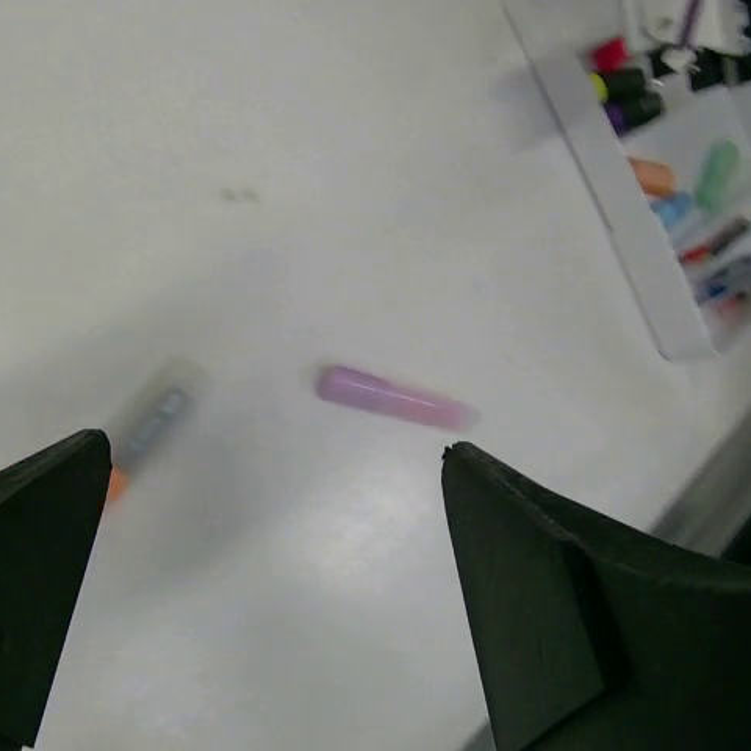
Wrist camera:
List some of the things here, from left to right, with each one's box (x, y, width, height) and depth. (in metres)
orange marker: [106, 386, 85, 115], 0.336 m
purple marker: [316, 366, 157, 64], 0.378 m
purple marker: [604, 92, 59, 43], 0.521 m
orange marker: [627, 156, 49, 41], 0.532 m
blue marker: [649, 192, 46, 40], 0.537 m
green marker: [695, 139, 47, 74], 0.582 m

